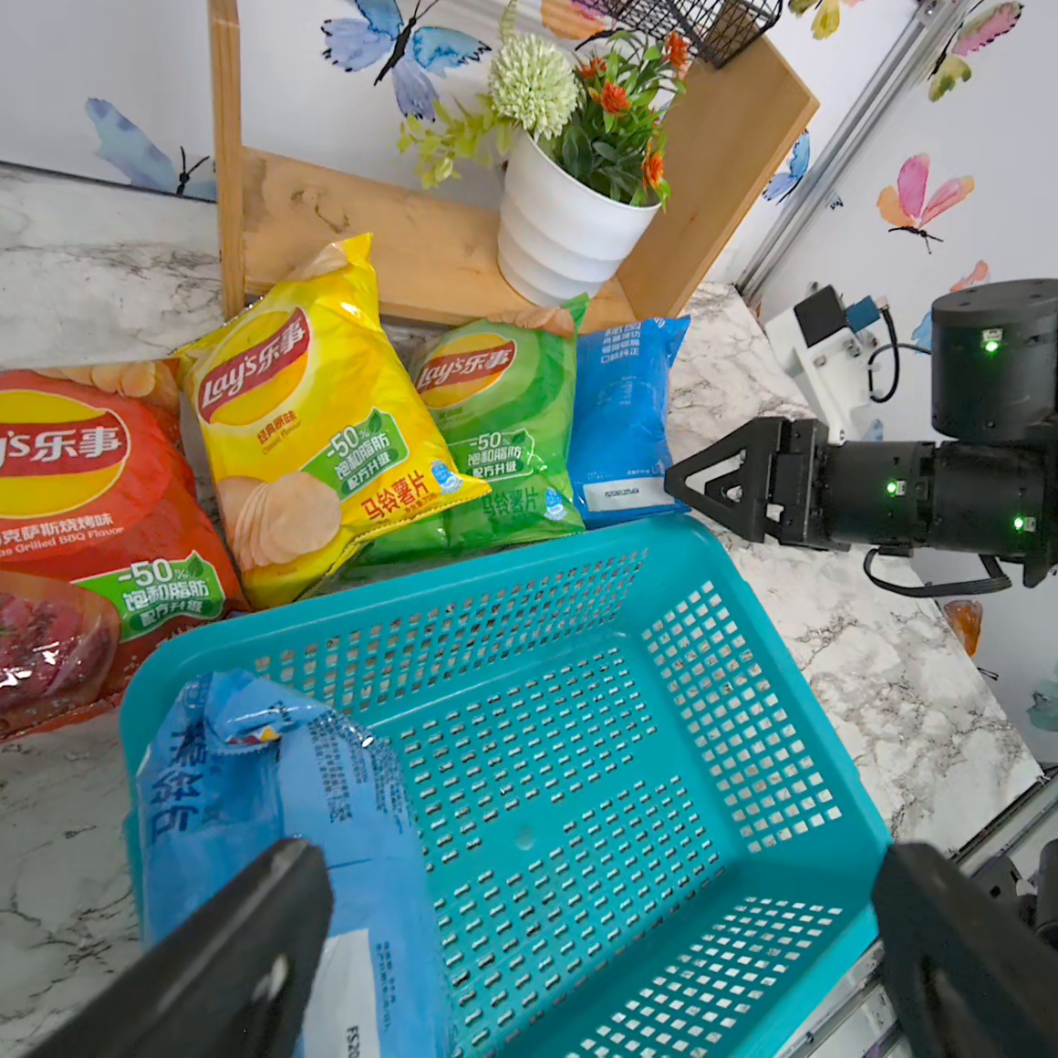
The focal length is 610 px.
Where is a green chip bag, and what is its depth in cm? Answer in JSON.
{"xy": [497, 371], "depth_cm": 42.7}
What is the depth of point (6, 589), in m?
0.27
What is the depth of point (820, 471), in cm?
32.7
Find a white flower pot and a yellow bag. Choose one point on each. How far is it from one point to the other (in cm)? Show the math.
White flower pot: pixel (570, 234), depth ~ 47.7 cm
Yellow bag: pixel (321, 436), depth ~ 34.5 cm
Difference across the image ~ 21.1 cm
Depth difference = 47.7 - 34.5 = 13.2 cm
Total distance = sqrt(difference across the image**2 + depth difference**2) = sqrt(21.1**2 + 13.2**2) = 24.9 cm
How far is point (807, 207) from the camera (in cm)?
88.3
